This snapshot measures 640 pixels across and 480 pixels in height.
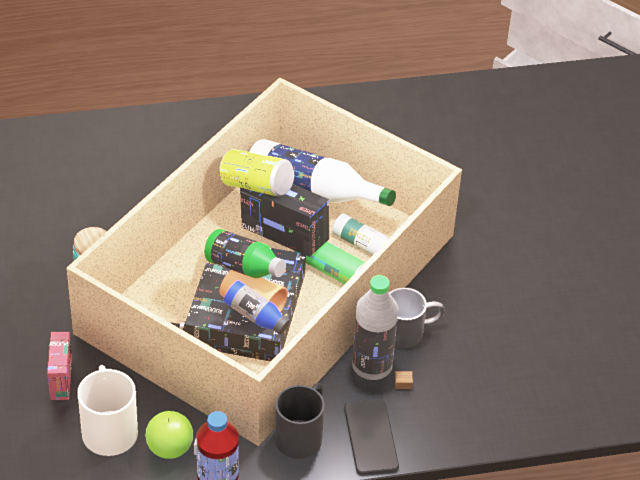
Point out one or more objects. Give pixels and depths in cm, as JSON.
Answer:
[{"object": "box", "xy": [59, 366], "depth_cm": 290.6}]

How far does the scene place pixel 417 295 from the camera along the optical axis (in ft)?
9.99

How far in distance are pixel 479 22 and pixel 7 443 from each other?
2443mm

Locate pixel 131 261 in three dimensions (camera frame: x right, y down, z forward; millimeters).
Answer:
(-331, 38, 3087)

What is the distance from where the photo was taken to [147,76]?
4.72 meters

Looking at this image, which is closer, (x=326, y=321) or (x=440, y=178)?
(x=326, y=321)

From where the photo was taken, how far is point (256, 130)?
128.59 inches

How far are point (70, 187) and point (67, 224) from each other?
0.314 feet

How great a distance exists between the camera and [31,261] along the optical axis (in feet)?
10.37

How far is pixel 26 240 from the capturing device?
319.6 cm

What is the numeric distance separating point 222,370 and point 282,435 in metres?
0.15

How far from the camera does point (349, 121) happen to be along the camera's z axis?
321.1 cm

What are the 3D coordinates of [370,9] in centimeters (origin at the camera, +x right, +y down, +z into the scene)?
(14.2, -64.8, 494.6)

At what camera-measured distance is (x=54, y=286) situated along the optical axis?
312.3 cm

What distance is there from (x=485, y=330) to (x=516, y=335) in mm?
55

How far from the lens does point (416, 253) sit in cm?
312.0

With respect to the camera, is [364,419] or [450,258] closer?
[364,419]

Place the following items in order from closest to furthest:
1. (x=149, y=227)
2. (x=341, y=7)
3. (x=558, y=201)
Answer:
(x=149, y=227) < (x=558, y=201) < (x=341, y=7)
